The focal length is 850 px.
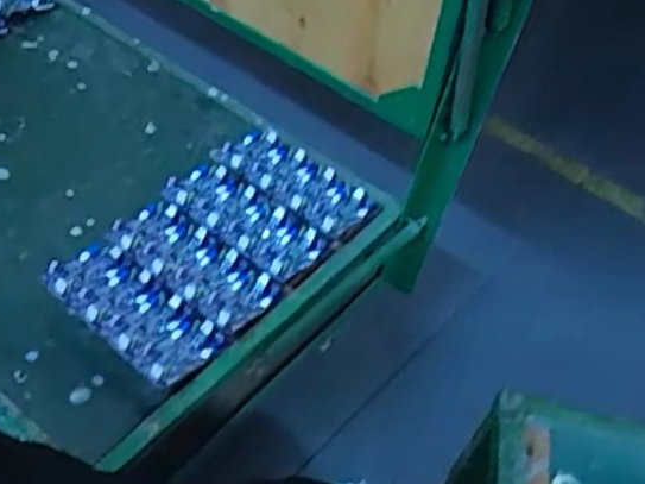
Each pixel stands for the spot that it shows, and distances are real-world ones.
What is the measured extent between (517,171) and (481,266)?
0.750ft

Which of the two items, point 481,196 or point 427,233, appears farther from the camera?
point 481,196

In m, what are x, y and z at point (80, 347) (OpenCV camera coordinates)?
(-0.266, 0.116, 0.907)

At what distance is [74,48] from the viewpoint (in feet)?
4.215

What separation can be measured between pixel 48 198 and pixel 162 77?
1.020 ft

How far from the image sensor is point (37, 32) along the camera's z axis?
1.307 meters

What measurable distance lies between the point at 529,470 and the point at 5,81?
89.8cm

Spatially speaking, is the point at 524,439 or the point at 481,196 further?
the point at 481,196

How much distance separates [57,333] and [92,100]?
42.1 centimetres

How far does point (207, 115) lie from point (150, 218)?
27.5 centimetres

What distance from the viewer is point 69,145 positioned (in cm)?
112.8

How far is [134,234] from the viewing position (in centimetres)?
98.9

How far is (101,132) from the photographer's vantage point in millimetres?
1153

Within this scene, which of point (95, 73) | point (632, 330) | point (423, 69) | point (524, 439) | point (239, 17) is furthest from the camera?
point (632, 330)

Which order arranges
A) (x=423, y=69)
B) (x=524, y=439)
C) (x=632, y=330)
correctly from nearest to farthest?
(x=524, y=439) < (x=423, y=69) < (x=632, y=330)

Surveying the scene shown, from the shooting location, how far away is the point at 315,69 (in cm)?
109.5

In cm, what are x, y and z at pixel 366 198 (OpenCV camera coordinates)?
(5.4, -5.8, 114.5)

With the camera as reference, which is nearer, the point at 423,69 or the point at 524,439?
the point at 524,439

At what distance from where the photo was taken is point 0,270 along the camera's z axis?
3.155 ft

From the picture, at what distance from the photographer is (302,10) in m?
1.055

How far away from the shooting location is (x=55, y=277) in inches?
35.69

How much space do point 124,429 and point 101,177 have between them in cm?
38.0

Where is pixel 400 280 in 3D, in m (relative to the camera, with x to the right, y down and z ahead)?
(0.106, 0.054, 1.225)
